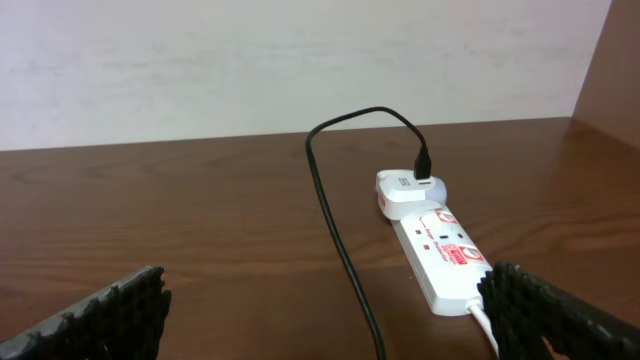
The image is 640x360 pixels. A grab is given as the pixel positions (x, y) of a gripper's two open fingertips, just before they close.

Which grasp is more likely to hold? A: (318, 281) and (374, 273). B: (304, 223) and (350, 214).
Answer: B

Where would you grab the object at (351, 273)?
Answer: [[320, 238], [348, 233]]

